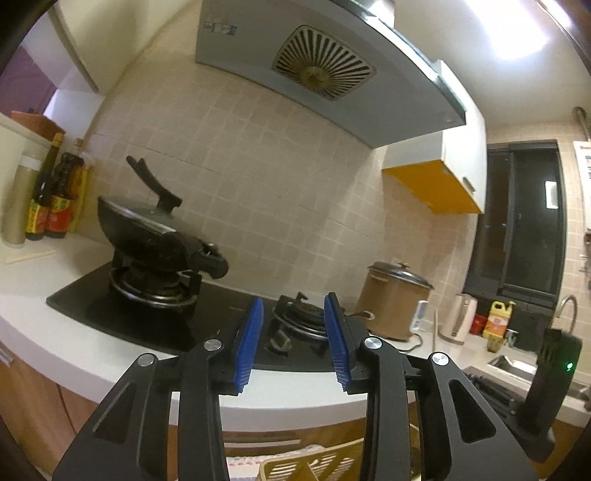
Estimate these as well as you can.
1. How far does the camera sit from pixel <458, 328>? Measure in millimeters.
~805 mm
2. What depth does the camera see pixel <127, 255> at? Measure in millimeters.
~337 mm
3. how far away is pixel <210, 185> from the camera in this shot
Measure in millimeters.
~708 mm
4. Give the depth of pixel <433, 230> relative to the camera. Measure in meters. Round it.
~1.18 m
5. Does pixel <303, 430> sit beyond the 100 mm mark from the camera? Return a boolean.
True
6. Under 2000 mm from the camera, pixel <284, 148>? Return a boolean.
True
